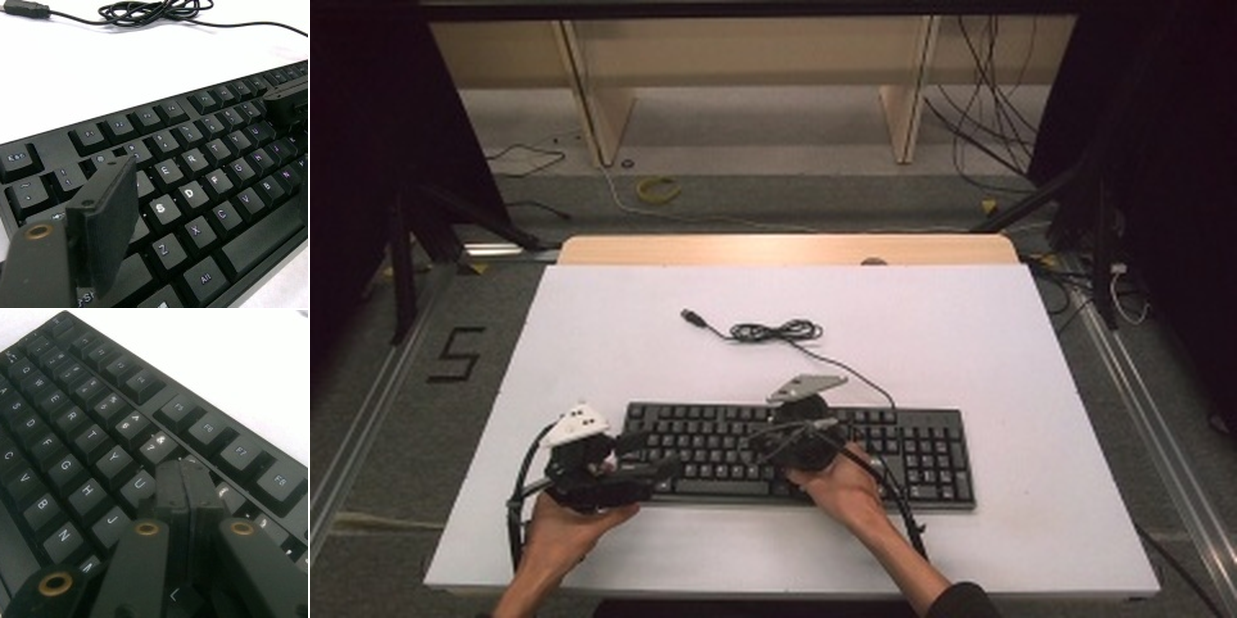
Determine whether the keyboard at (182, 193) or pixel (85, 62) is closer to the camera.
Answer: the keyboard at (182, 193)
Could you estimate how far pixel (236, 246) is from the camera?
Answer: 13.9 cm
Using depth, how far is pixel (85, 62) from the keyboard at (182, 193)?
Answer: 15.0 cm
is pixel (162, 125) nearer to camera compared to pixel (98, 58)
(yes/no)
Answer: yes
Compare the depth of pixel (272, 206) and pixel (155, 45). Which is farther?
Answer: pixel (155, 45)
